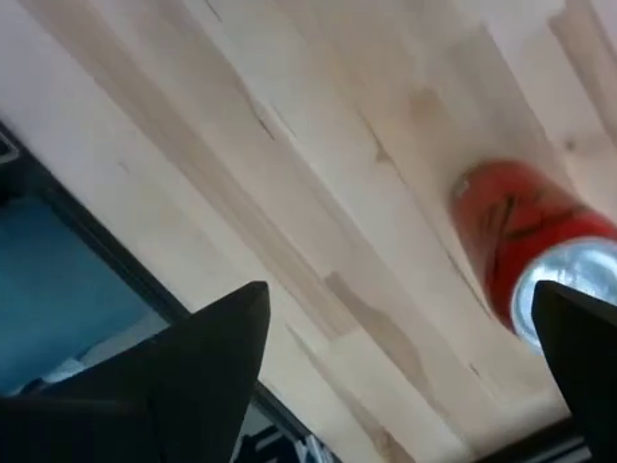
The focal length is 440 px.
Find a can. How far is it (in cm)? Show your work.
Pixel: (535, 238)
Endpoints: (477, 274), (603, 217)
Apparent span = sqrt((603 - 477)^2 + (274 - 217)^2) = 138 px
Real span ≈ 5.8 cm
Depth = focal length * real span / apparent span = 440 * 5.8 / 138 = 18.5 cm
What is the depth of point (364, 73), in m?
0.258
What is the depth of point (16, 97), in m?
0.262
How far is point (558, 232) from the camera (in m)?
0.172
